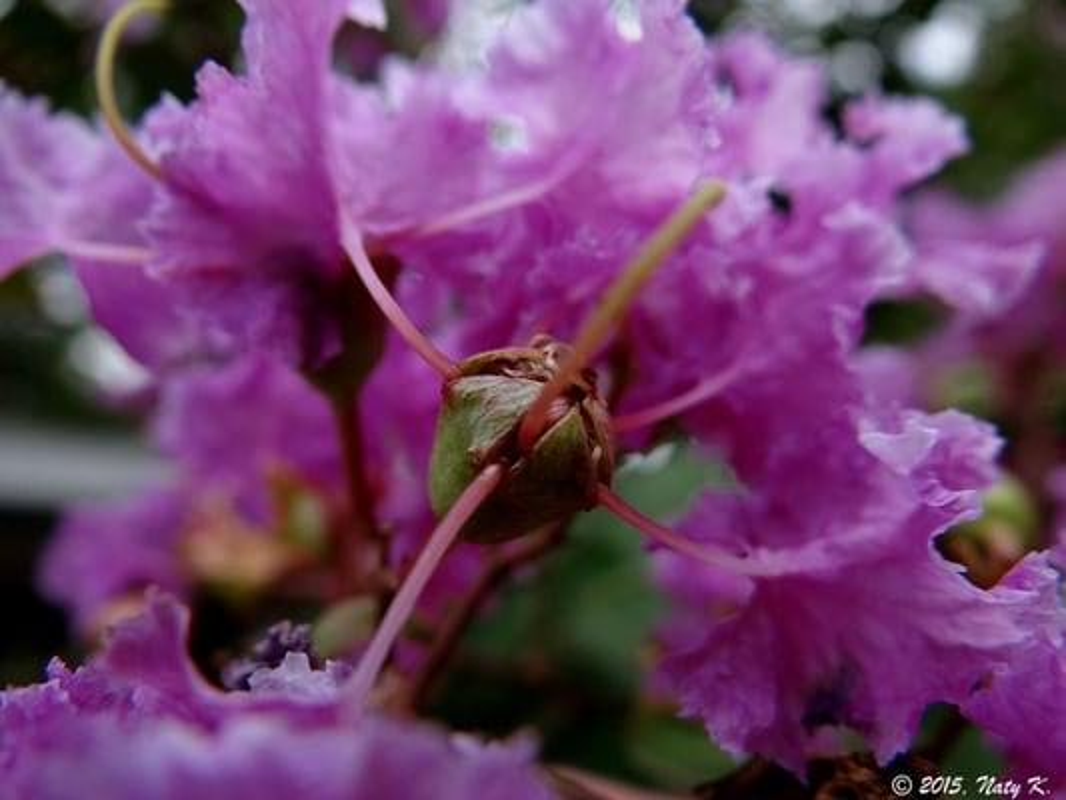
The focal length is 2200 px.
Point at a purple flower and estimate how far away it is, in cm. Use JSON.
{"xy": [841, 593], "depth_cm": 9.3}
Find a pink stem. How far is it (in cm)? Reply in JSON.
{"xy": [417, 585], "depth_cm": 8.7}
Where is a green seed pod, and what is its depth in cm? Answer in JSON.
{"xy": [497, 435], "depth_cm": 9.1}
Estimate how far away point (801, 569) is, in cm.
9.3
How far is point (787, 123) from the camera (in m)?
0.118
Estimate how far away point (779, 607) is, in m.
0.095
